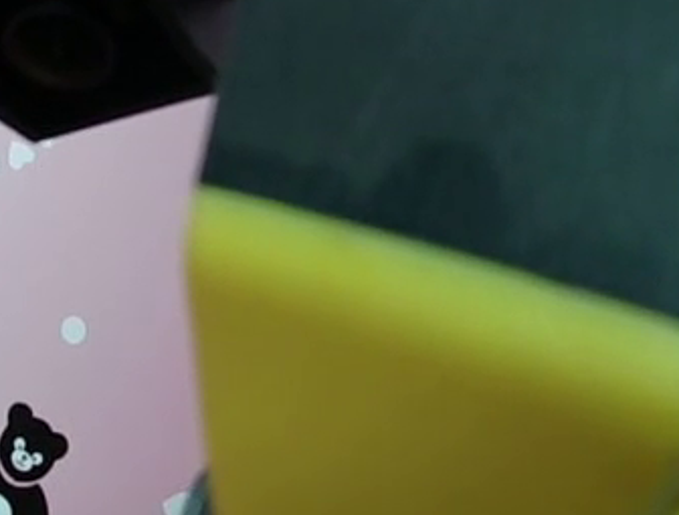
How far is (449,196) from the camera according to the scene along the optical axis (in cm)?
4.7

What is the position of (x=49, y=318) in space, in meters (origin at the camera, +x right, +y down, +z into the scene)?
(-0.230, 0.047, 0.650)

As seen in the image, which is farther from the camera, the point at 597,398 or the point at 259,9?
the point at 259,9

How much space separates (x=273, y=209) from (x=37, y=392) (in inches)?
24.95

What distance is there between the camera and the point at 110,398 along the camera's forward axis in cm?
67.9

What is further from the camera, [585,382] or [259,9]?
[259,9]

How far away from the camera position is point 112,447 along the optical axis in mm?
674

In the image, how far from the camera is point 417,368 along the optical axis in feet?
0.14

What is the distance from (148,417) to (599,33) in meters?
0.69

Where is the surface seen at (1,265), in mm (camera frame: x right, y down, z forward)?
(-262, 4, 626)

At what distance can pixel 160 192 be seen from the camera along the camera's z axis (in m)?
0.75

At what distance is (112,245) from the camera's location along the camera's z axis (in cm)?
70.5

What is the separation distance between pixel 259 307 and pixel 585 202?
0.02 m

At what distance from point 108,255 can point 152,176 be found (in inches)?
3.48

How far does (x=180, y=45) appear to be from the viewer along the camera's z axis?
0.11 metres

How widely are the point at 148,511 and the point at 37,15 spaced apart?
2.105 feet

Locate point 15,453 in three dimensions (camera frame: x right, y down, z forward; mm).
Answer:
(-247, 150, 608)

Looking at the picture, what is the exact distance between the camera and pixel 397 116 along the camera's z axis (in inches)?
2.01

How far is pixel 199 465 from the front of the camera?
734 mm
